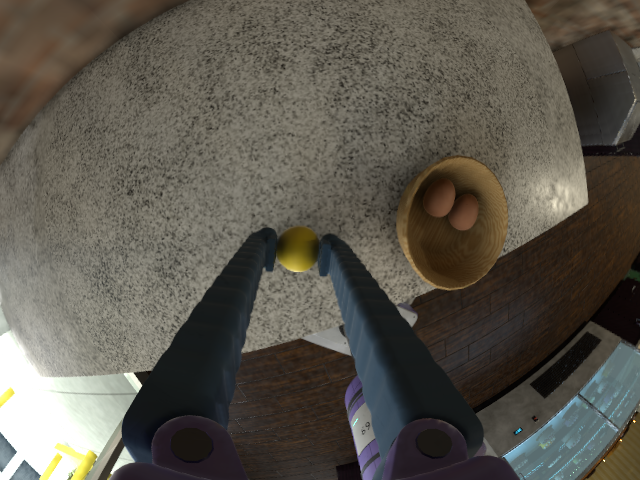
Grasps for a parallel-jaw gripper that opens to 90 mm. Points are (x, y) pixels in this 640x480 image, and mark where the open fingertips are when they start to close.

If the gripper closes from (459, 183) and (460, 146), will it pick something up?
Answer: Yes

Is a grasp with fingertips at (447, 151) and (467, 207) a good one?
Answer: Yes

